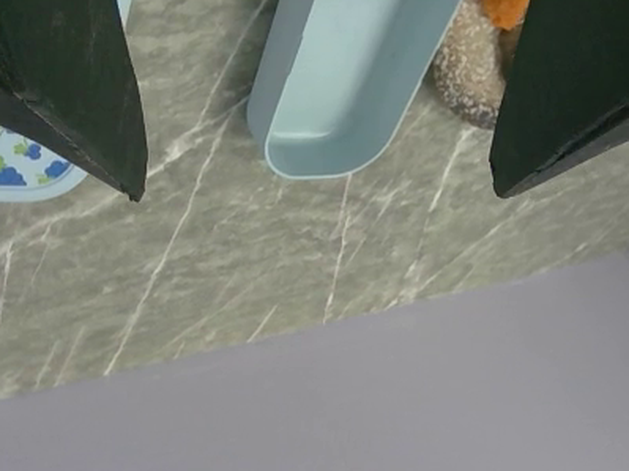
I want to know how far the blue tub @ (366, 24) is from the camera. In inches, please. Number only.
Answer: 16.3
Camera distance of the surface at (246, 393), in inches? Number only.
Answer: 24.4
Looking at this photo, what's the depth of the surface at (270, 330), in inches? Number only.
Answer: 25.9
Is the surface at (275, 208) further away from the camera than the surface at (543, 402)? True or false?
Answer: false
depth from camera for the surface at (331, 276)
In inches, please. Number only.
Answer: 24.9
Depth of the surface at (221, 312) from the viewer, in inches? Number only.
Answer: 23.3
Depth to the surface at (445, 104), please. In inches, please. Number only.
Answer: 20.1
